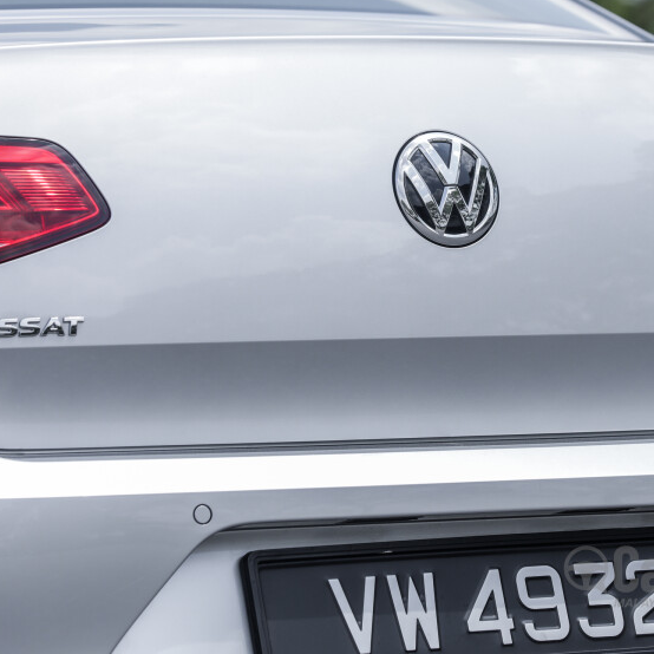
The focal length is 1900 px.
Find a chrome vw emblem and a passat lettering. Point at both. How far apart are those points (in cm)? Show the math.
Chrome vw emblem: at (445, 189), depth ≈ 184.3 cm
Passat lettering: at (15, 327), depth ≈ 176.0 cm
Difference across the image ≈ 42.1 cm
Depth difference = 184.3 - 176.0 = 8.3 cm
Total distance = √(difference across the image² + depth difference²) = √(42.1² + 8.3²) = 42.9 cm
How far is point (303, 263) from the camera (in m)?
1.812
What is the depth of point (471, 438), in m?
1.885
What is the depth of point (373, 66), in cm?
188.3
